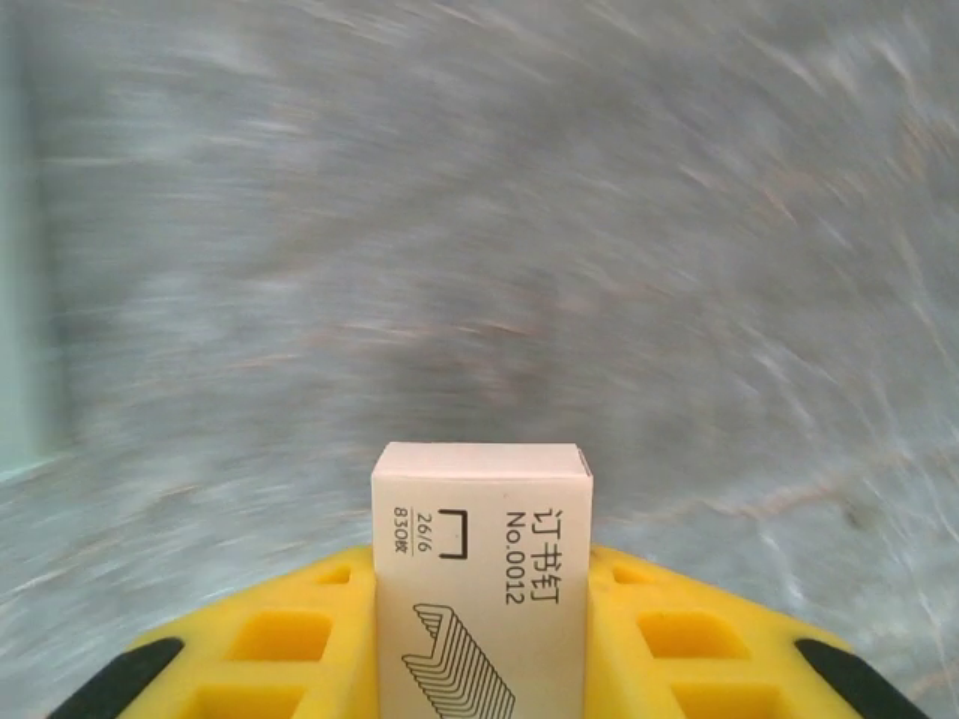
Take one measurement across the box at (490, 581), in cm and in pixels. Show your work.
Physical span ≈ 2.8 cm
Edges: (378, 581), (586, 581)
Span in pixels = 586 - 378 = 208 px
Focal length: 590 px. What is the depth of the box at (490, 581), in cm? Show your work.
Depth = focal length * physical span / span in pixels = 590 * 2.8 / 208 = 7.9 cm
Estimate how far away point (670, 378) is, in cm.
13.2
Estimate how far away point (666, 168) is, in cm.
12.9
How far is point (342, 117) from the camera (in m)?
0.129
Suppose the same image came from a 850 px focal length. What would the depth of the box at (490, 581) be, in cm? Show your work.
Depth = focal length * physical span / span in pixels = 850 * 2.8 / 208 = 11.4 cm
